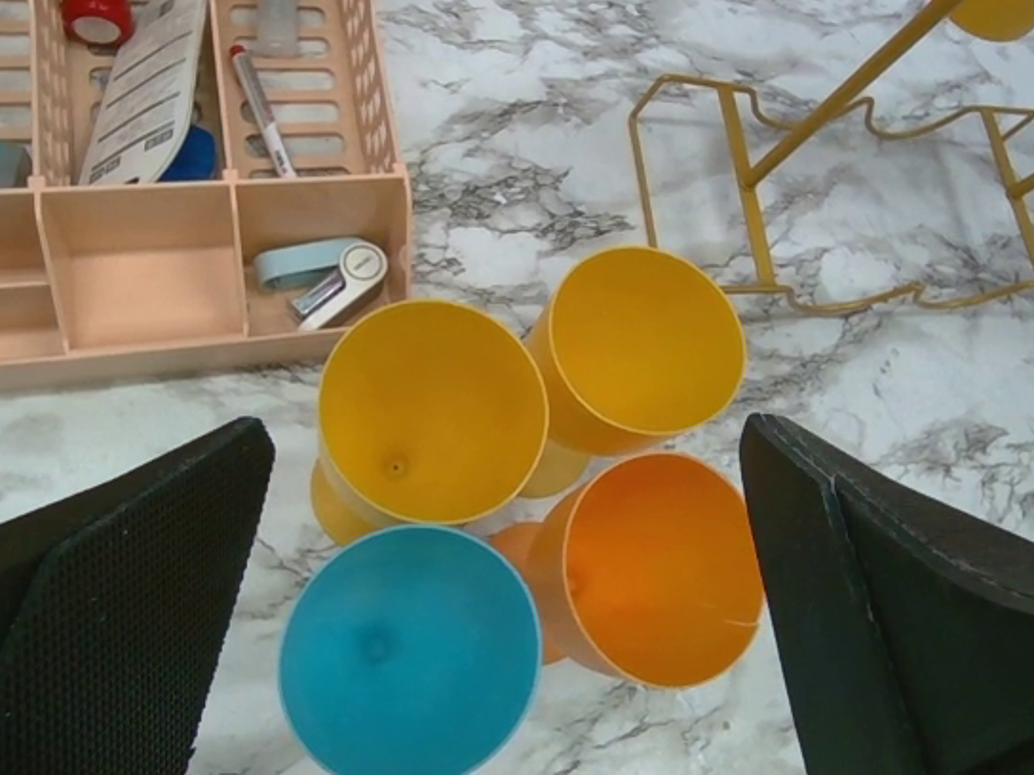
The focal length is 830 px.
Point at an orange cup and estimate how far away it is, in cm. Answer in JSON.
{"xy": [639, 567], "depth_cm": 37.5}
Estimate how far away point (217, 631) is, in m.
0.125
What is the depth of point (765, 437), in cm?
13.5
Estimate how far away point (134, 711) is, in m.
0.099
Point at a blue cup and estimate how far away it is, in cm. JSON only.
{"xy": [409, 660], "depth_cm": 35.1}
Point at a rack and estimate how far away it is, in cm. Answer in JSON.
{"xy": [57, 282], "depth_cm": 36.9}
